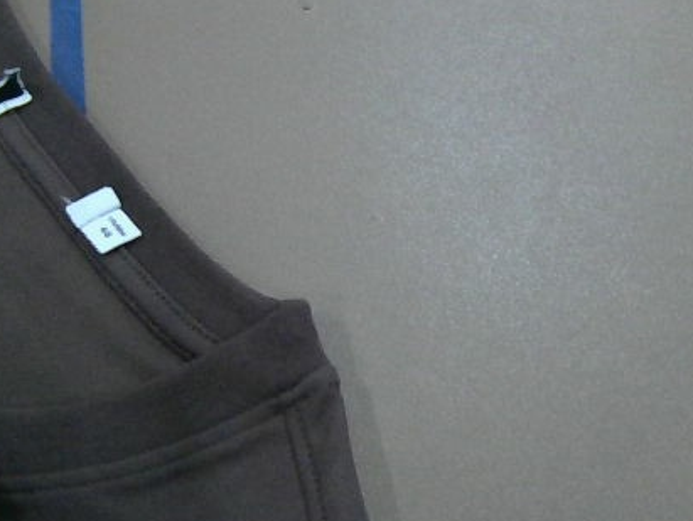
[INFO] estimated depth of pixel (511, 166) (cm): 21
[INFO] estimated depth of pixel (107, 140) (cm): 23
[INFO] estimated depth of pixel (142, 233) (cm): 21
